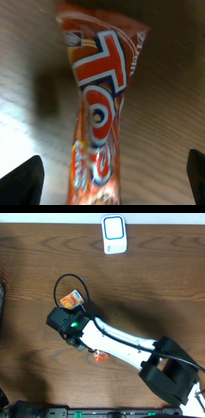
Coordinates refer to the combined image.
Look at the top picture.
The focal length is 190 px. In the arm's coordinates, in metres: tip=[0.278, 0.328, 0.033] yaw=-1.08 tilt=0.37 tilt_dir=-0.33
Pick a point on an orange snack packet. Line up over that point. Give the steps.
Orange snack packet: at (98, 114)
Where the gripper would land: (104, 157)
Offset right in the picture ≈ -0.005 m
Offset up in the picture ≈ 0.027 m
Picture right, in the arm's axes = (cos(yaw), sin(yaw)) = (cos(-1.08), sin(-1.08)) = (0.471, -0.882)
Picture up, in the arm's axes = (-sin(yaw), cos(yaw)) = (0.882, 0.471)
Move = offset right × picture right + offset up × picture up = -0.005 × (0.471, -0.882) + 0.027 × (0.882, 0.471) = (0.021, 0.017) m
Goal = tip + move = (0.278, 0.328) + (0.021, 0.017) = (0.299, 0.345) m
Distance to move = √(0.021² + 0.017²) = 0.027 m
Lined up to begin with (within 0.02 m)? 0.027 ≥ 0.02, so no
